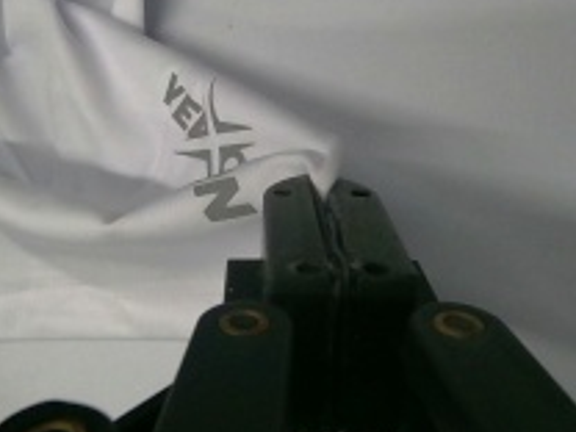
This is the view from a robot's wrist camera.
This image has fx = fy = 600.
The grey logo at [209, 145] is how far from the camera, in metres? The grey logo at [209, 145] sits about 0.151 m away.
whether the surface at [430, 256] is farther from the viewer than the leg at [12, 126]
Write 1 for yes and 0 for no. 0
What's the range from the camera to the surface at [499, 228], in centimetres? Roughly 11.1 cm.
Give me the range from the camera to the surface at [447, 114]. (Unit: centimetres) Maybe 12.2 cm.
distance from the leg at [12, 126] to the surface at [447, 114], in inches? About 6.0 in apart.
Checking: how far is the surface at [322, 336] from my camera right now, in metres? Somewhere near 0.077 m.
